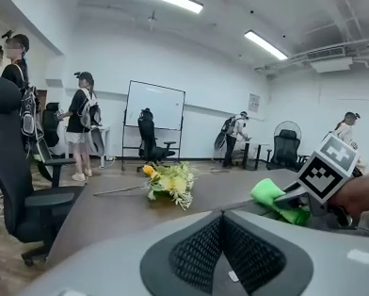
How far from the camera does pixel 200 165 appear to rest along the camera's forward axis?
3.448 meters

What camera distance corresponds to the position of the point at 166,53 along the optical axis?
9.771 ft

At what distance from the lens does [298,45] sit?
2.193m

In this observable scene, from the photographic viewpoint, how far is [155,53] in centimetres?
290.7

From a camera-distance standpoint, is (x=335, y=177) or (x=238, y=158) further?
(x=238, y=158)

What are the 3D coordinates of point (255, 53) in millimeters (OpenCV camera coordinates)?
(1827, -2611, 3096)

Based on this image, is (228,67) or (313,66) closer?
(313,66)

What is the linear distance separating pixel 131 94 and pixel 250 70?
3434 mm

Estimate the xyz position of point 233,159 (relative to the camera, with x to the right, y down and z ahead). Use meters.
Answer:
(1.405, 0.349, 3.888)

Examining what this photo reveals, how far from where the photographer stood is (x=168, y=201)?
17.44 inches

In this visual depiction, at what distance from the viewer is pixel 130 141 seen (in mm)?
3145

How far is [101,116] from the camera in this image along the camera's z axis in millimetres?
2951

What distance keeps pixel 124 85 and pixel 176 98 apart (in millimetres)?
1154

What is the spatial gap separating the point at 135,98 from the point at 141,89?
0.724 feet

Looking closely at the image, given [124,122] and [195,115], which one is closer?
[124,122]

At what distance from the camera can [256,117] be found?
4.086 m

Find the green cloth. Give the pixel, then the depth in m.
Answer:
[267,191], 0.296 m

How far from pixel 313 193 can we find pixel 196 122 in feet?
11.475
